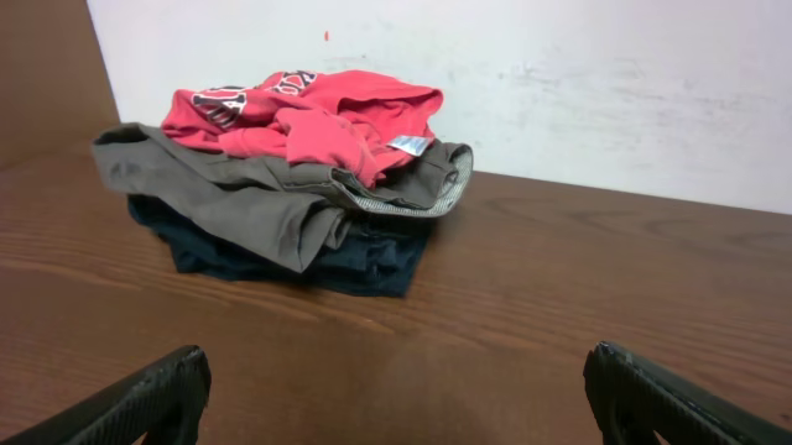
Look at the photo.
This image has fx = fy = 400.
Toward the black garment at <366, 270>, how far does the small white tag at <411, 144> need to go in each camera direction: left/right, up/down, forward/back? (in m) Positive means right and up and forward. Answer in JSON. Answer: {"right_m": -0.04, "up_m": -0.11, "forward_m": -0.05}
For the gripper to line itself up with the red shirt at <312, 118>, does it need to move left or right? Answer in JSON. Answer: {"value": "left"}
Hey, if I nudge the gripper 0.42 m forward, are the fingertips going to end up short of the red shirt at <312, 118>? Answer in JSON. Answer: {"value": false}
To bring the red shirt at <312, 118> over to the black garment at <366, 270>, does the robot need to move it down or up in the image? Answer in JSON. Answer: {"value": "down"}
